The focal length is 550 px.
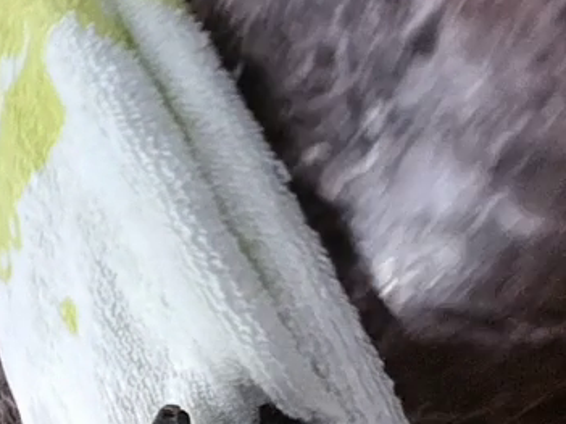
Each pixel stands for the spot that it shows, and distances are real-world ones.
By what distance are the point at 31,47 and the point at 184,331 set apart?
0.218 ft

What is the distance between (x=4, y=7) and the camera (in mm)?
110

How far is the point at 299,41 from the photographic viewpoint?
0.262 ft

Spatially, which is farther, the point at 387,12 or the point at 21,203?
the point at 21,203

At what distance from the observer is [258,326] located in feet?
0.275

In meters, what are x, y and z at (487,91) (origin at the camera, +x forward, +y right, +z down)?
(0.063, 0.025, -0.014)

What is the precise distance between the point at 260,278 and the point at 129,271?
3.0cm

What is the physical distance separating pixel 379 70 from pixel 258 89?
0.075ft

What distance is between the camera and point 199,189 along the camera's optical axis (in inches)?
3.47

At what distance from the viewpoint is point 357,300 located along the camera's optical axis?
0.085 metres

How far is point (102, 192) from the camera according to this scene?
9.9 cm

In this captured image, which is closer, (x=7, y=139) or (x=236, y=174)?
(x=236, y=174)

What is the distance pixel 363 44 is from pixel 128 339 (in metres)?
0.075

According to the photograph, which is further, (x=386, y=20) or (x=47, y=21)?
(x=47, y=21)

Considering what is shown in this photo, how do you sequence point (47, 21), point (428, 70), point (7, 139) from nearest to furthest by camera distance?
point (428, 70) → point (47, 21) → point (7, 139)

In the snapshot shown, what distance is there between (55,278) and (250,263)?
67 mm

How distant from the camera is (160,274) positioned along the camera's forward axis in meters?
0.093

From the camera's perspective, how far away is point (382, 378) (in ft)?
0.273

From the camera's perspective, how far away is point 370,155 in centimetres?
7.7

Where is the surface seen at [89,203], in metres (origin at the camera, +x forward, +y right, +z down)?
(0.108, -0.039, -0.001)

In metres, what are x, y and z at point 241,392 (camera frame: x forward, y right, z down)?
(0.087, -0.006, 0.030)

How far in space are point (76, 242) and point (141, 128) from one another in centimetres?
4.2

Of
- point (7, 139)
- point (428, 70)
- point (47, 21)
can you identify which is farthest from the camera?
point (7, 139)
